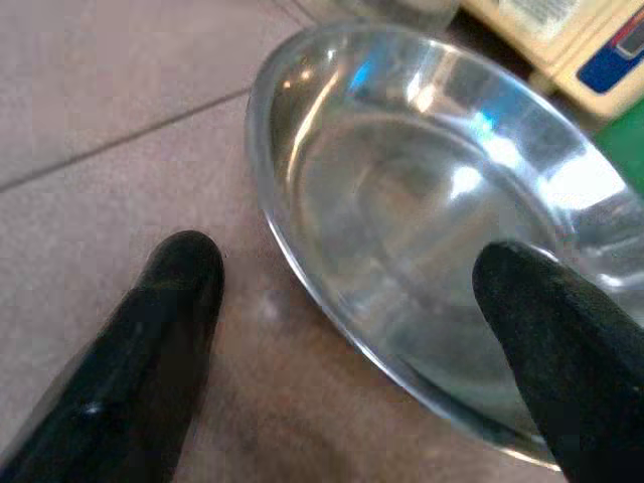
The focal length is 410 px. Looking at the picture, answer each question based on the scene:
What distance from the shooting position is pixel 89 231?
0.344ft

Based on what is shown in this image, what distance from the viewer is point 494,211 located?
17.6 cm

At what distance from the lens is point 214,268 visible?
89 mm

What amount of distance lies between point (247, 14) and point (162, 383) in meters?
0.176

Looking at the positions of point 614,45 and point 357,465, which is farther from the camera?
point 614,45

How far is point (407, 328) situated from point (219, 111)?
0.100 meters

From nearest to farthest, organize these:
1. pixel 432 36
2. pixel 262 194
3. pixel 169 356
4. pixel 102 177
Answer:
pixel 169 356, pixel 262 194, pixel 102 177, pixel 432 36

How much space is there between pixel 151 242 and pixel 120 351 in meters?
0.055

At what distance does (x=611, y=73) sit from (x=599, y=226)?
3.36 inches

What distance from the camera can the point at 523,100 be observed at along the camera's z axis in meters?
0.180

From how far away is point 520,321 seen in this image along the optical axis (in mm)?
82

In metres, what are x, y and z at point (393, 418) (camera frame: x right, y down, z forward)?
(0.018, 0.046, 0.106)

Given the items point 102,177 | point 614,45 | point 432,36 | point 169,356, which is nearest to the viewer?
point 169,356

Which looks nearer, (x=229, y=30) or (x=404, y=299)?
(x=404, y=299)

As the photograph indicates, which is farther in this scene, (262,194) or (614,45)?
(614,45)

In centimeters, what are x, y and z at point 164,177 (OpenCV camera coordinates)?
(-4.9, -2.0, 12.2)

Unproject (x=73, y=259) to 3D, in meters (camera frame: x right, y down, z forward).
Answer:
(-0.063, 0.004, 0.100)

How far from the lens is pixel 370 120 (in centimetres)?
16.6

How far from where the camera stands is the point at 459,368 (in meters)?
0.112

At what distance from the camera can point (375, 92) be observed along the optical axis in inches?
6.59

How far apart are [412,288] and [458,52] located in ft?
0.363

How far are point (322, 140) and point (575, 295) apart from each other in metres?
0.102

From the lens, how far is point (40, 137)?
0.114 meters
